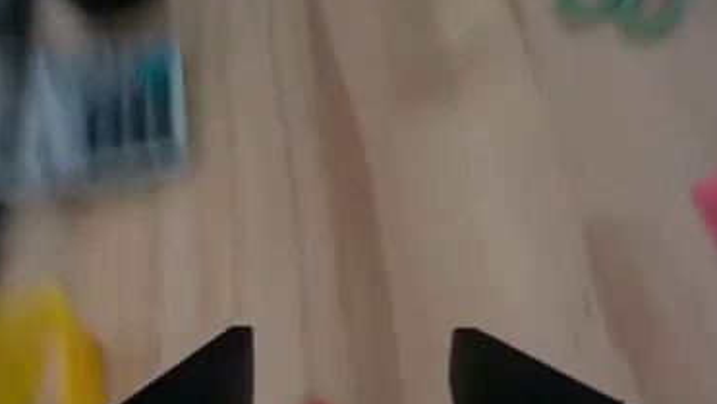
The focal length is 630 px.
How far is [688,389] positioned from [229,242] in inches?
10.47

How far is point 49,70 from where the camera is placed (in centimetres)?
46.4

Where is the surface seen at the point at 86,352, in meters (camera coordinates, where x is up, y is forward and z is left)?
(-0.087, 0.346, 0.159)

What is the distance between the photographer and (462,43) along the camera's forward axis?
1.442ft

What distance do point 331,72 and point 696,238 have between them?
25.0 centimetres

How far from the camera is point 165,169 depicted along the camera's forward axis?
43.4cm

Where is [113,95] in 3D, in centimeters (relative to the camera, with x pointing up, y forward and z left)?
(7.7, 45.1, 18.0)

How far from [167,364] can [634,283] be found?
266 mm

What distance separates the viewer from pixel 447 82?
42.6 centimetres

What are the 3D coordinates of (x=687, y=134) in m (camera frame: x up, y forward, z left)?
(0.038, 0.377, -0.187)

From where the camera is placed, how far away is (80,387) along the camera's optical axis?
1.054ft

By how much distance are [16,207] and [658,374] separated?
427 millimetres

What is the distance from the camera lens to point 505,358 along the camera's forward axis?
0.09 meters

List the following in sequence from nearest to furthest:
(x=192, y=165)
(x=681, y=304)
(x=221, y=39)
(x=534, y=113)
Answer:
(x=681, y=304) < (x=534, y=113) < (x=192, y=165) < (x=221, y=39)

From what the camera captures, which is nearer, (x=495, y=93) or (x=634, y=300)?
(x=634, y=300)

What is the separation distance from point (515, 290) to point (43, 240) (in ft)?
1.04

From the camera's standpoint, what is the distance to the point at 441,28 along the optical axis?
1.476ft

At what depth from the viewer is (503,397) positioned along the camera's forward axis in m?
0.08

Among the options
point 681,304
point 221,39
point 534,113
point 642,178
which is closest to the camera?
point 681,304

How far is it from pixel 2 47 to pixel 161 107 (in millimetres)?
182

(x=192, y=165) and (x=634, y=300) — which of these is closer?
(x=634, y=300)

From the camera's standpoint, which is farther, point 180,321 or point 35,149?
point 35,149

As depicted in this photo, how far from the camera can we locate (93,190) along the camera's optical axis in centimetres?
43.7
